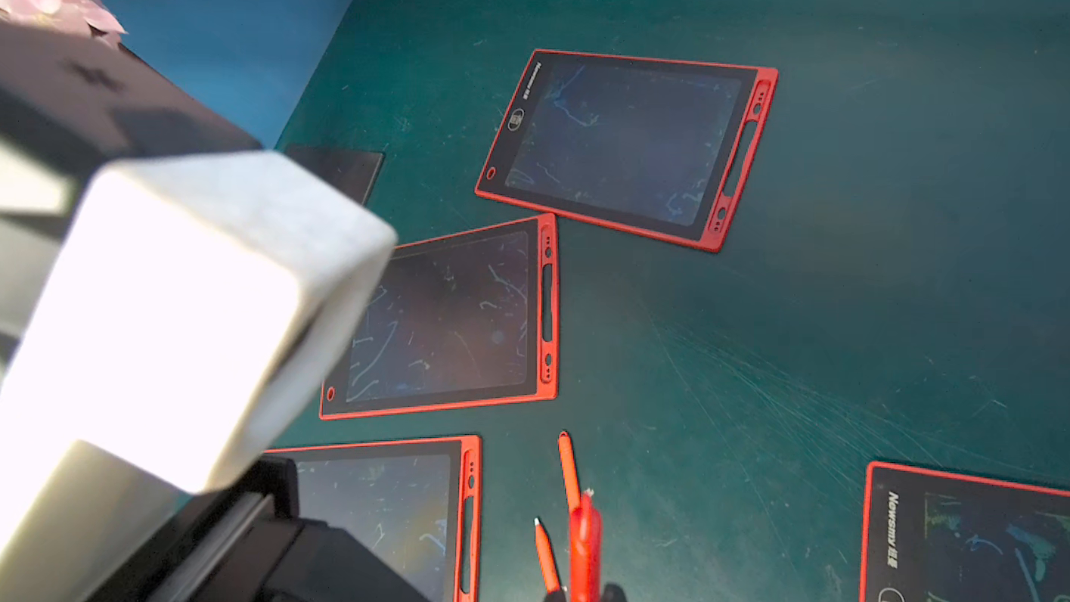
The tablet at (625, 141) — how wide is it in reality?
=> 14.4cm
Of the stylus at (544, 541) and the tablet at (625, 141), which one is farther from the camera?
=> the tablet
